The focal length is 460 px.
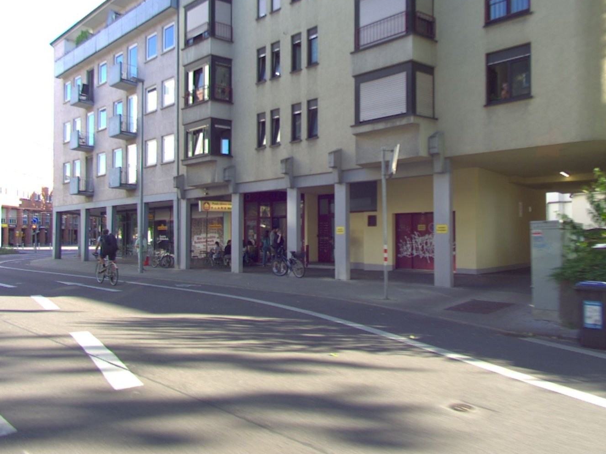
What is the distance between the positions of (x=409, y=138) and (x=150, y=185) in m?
15.8

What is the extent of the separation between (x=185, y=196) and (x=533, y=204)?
15.8 metres

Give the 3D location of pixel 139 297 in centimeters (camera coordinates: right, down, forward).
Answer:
(-442, 186, 1244)

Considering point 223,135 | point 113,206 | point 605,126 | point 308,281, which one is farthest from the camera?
point 113,206

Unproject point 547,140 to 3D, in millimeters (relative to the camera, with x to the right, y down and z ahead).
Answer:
(6142, -2108, 11345)

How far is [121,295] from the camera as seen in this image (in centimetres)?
1264

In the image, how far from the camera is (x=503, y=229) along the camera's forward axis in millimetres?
16657

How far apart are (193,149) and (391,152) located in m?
10.2

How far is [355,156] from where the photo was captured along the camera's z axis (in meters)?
15.3

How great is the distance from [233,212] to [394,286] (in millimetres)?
11351

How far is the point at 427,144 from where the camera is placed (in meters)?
13.1

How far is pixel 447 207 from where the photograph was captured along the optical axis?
13170mm

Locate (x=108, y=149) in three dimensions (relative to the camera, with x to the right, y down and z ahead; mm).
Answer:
(-11824, -4580, 27745)

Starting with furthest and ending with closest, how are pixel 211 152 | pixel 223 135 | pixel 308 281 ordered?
1. pixel 223 135
2. pixel 211 152
3. pixel 308 281

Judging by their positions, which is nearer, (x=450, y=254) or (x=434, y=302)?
(x=434, y=302)

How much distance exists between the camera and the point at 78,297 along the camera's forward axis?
12.0 meters

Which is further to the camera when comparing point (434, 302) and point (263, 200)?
point (263, 200)

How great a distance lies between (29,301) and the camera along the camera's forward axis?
1101 centimetres

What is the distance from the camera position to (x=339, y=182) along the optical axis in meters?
15.6

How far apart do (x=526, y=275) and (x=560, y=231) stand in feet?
28.3

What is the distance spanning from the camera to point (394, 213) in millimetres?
17093

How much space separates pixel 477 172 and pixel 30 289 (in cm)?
1473
